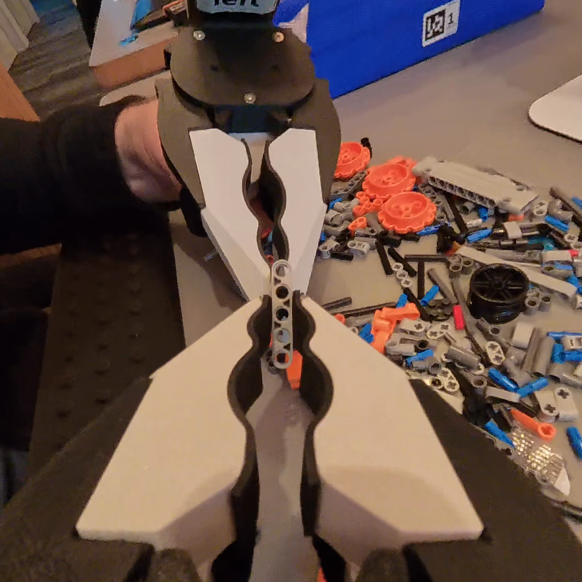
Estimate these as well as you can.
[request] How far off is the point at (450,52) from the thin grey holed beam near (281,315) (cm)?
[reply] Around 46 centimetres
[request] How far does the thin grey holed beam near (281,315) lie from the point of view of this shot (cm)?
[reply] Around 15 centimetres
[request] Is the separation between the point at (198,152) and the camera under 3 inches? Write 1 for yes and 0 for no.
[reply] 0
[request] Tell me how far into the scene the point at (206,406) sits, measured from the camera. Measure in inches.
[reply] Around 3 inches
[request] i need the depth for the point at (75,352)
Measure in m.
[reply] Around 0.27 metres
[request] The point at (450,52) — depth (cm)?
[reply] Around 49 centimetres
